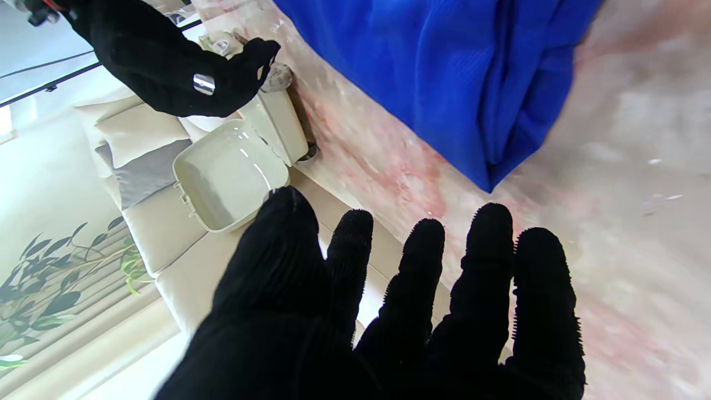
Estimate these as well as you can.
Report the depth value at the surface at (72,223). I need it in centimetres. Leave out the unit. 66.8
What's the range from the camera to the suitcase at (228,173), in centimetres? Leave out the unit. 68.6
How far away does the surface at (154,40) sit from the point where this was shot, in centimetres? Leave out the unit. 22.8
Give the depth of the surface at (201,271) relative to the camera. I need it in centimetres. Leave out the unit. 56.6
